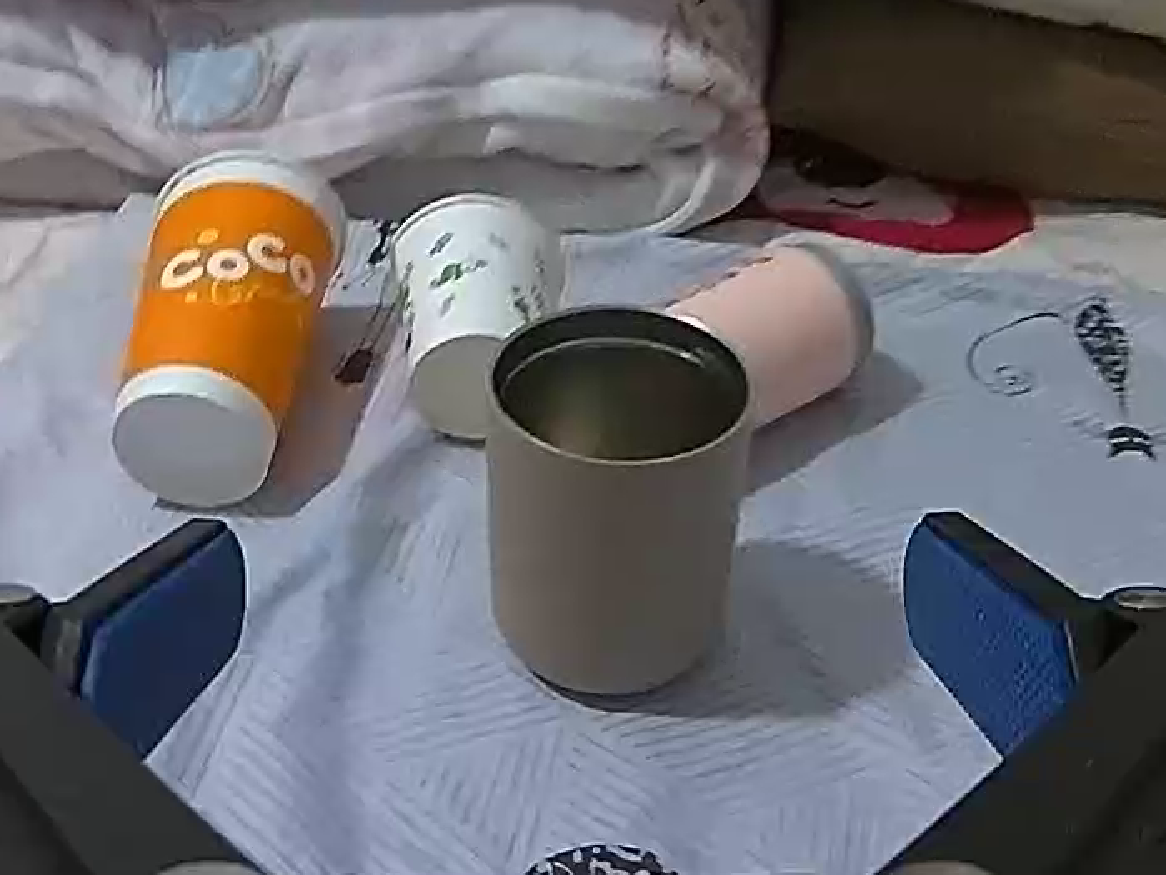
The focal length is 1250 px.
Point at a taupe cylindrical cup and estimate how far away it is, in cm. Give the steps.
Position in the image: (600, 382)
Endpoints: (617, 307), (617, 694)
Size in pixels = 694 - 307 = 387 px
Real size ~ 11.8 cm
Distance from the camera = focal length * real size / size in pixels = 1250 * 11.8 / 387 = 38.1 cm
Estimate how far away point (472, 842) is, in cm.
32.3
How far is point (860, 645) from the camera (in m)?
0.388
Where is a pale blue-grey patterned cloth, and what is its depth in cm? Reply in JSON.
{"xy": [1136, 435], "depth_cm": 48.3}
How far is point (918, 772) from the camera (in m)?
0.343
